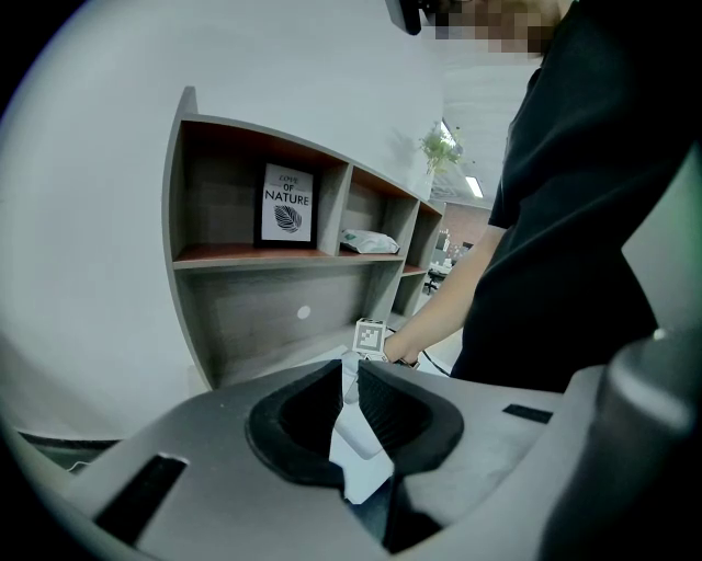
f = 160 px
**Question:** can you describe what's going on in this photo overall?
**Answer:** a wide fisheye view looks past a dark gripper toward a grey and brown shelf unit against a pale wall. a person in a dark short-sleeved top stands on the right with an arm reaching down. there's a green plant and part of a bright room in the background.

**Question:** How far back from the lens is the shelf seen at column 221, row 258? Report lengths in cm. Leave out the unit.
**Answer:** 23

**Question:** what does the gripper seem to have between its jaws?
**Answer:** there's a pale white object visible between the dark jaws, but it's not clear whether it's actually being gripped.

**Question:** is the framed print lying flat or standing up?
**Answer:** standing upright

